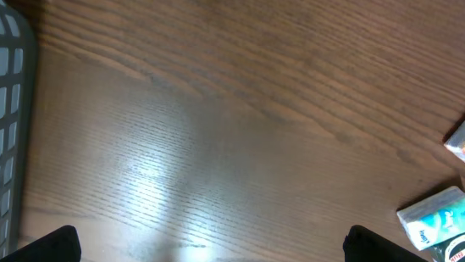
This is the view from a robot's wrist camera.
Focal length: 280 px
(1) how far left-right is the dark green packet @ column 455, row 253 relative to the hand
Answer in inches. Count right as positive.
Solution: 12.4
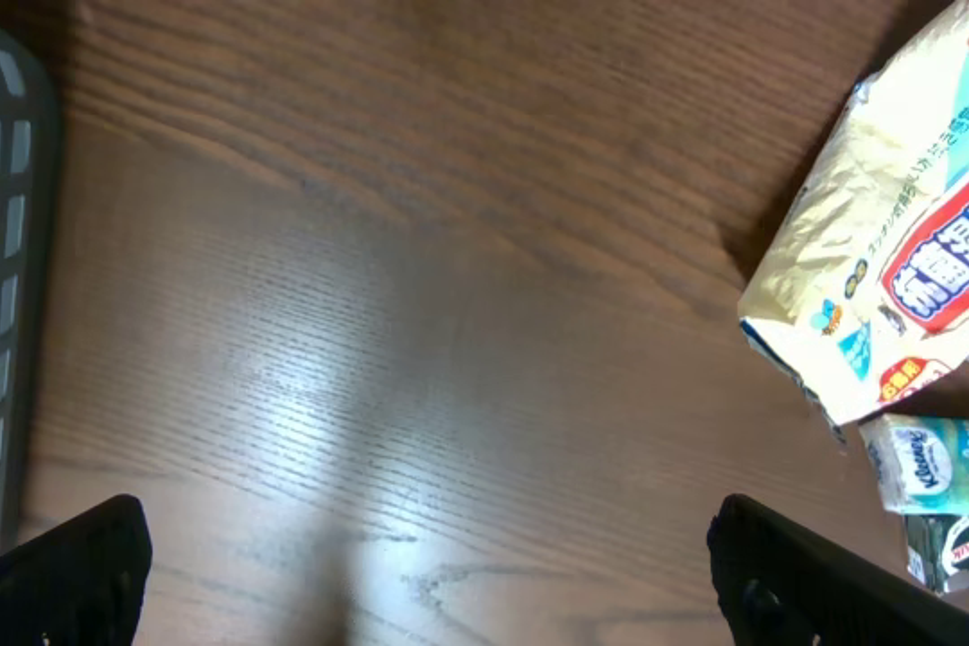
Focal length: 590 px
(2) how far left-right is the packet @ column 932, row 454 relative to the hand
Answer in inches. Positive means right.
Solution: 10.9
